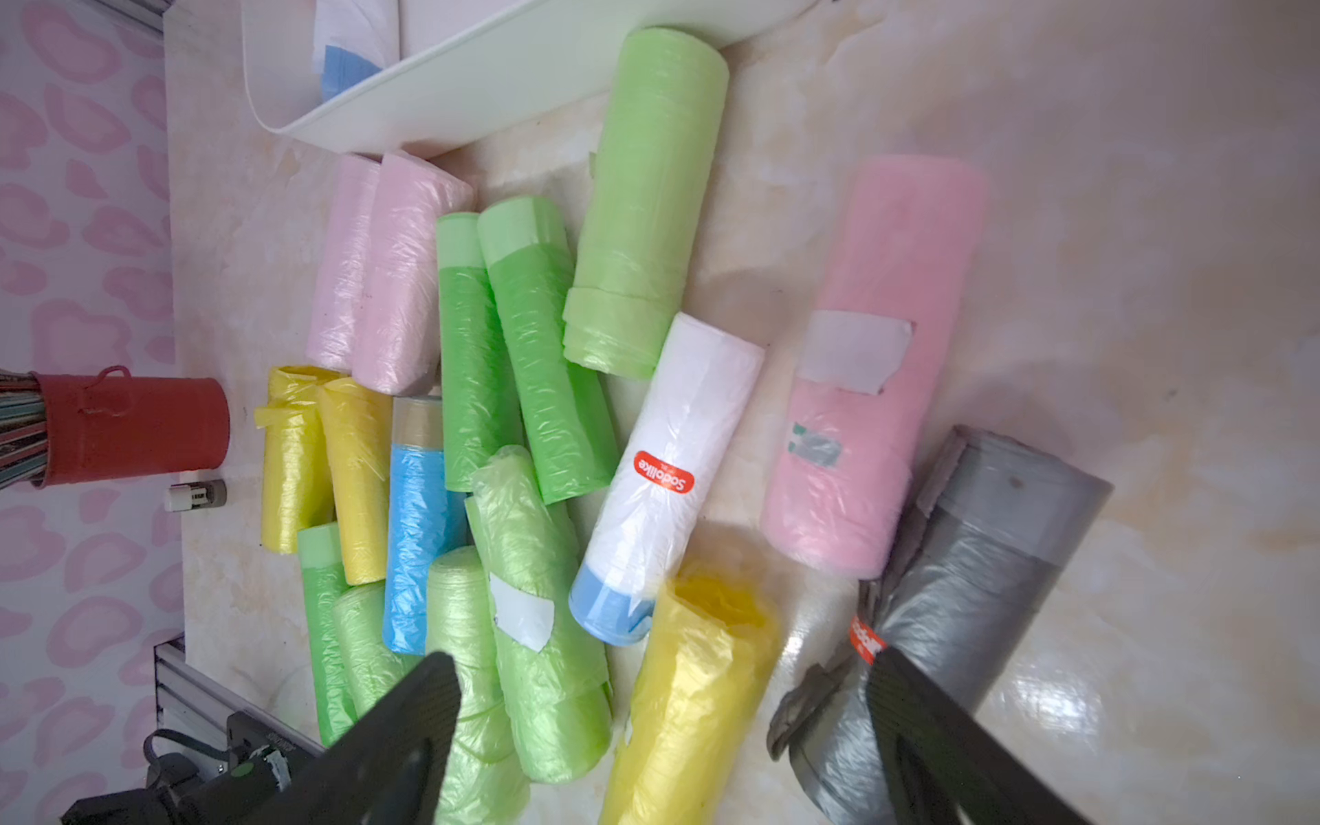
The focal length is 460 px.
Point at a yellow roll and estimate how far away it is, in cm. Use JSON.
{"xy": [712, 648], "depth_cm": 18.8}
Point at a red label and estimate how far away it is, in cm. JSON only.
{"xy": [657, 471], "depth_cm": 20.1}
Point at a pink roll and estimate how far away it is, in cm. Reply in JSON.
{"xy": [891, 290], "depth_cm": 14.9}
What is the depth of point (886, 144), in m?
0.194
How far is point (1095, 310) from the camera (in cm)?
16.5
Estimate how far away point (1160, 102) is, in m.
0.156
